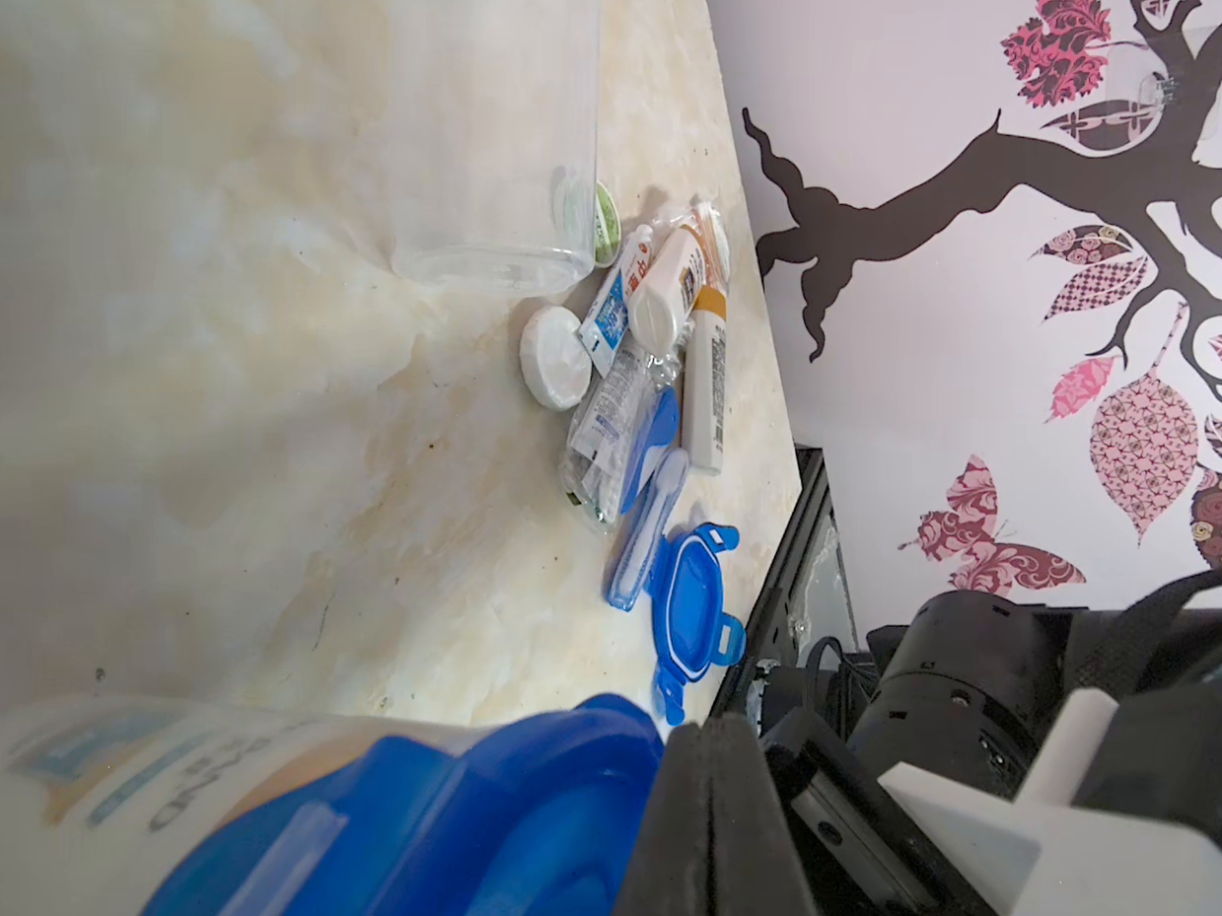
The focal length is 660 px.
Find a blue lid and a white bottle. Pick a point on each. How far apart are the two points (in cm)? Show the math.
Blue lid: at (697, 635), depth ~ 44.0 cm
White bottle: at (704, 404), depth ~ 44.1 cm
Offset in the image plane ~ 14.4 cm
Depth offset = 44.1 - 44.0 = 0.1 cm
Straight-line distance = sqrt(offset in the image plane**2 + depth offset**2) = sqrt(14.4**2 + 0.1**2) = 14.4 cm
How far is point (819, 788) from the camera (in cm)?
15.8
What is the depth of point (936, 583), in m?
0.793
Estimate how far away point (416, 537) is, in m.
0.241
